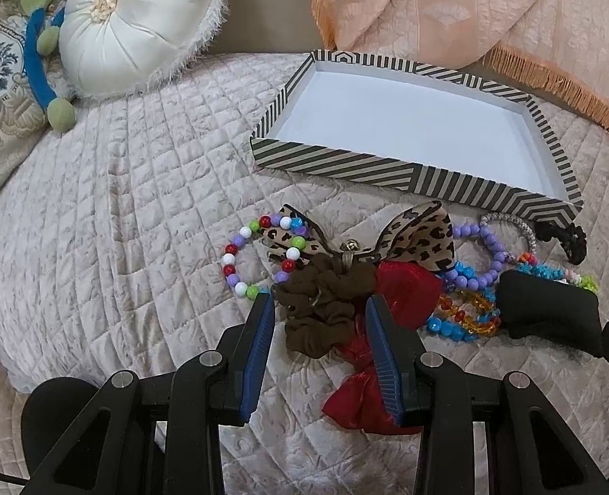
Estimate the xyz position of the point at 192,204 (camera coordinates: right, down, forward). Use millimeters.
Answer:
(-106, -39, 269)

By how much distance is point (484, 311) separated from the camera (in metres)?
0.18

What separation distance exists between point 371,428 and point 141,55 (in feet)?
1.79

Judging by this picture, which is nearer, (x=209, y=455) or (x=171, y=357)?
(x=209, y=455)

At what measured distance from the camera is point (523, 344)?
0.17 m

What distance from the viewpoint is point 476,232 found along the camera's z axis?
22.3 cm

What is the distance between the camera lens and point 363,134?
0.30 m

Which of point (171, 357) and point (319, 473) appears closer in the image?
point (319, 473)

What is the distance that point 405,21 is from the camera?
36.6cm

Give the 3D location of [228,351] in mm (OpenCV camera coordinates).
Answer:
(-23, 31, 85)

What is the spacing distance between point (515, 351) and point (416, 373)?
0.533 feet

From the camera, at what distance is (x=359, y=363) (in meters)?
0.17

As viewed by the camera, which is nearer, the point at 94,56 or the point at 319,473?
the point at 319,473

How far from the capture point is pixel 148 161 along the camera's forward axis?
12.28 inches

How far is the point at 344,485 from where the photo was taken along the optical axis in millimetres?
145

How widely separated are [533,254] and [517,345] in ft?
0.29

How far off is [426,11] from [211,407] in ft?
1.76
